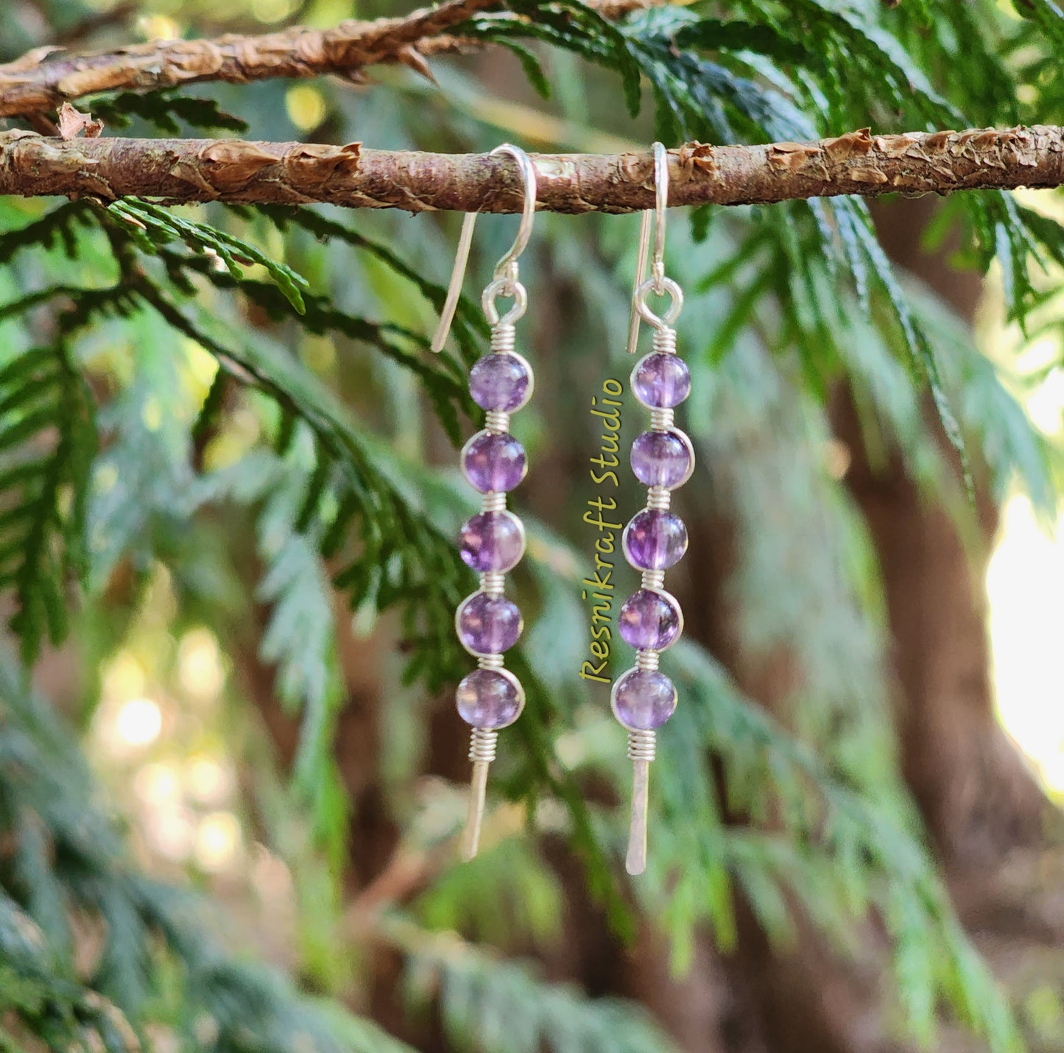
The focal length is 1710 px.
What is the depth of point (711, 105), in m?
0.160
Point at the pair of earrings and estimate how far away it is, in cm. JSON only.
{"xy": [506, 531], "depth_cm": 15.2}
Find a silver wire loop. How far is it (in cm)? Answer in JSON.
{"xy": [655, 260], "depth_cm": 15.3}
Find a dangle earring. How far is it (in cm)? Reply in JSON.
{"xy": [657, 520], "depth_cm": 15.4}
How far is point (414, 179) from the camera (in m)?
0.127
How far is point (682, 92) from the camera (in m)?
0.159
